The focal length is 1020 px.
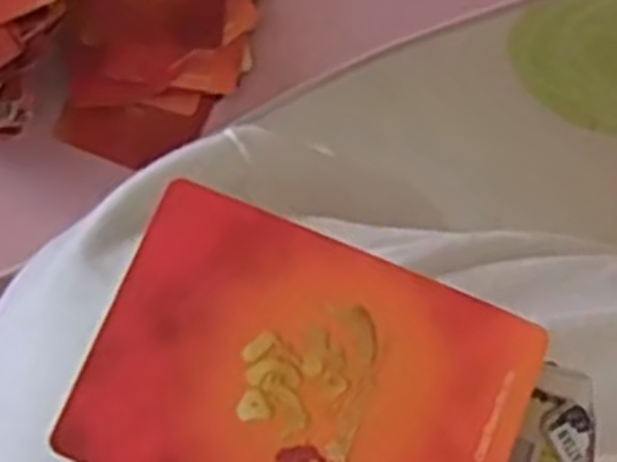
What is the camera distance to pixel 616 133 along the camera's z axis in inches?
27.06

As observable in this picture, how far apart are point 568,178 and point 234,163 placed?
0.402m

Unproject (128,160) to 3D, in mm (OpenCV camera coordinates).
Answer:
(-80, -32, 461)

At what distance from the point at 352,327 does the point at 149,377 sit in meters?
0.041

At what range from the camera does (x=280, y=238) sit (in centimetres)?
20.9

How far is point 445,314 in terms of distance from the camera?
0.683ft

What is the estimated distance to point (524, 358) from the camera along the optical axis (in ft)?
0.688

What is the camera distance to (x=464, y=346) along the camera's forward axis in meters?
0.207

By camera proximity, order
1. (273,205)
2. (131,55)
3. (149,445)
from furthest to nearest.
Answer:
1. (131,55)
2. (273,205)
3. (149,445)

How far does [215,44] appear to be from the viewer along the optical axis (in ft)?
1.463

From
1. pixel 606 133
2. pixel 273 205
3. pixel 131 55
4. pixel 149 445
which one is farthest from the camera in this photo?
pixel 606 133

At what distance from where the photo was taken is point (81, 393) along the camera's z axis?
206 millimetres

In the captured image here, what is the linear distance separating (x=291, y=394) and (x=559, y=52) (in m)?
0.527

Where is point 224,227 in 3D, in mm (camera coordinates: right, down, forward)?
(-17, -1, 208)

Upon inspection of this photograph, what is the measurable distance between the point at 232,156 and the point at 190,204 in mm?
120

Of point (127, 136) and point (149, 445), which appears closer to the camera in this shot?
point (149, 445)

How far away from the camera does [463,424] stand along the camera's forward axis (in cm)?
20.6

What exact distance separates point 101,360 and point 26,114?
274mm

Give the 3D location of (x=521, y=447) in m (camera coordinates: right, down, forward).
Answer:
(0.044, 0.045, 0.210)

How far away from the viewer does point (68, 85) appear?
1.485 feet

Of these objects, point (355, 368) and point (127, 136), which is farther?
point (127, 136)

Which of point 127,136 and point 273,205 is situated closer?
point 273,205
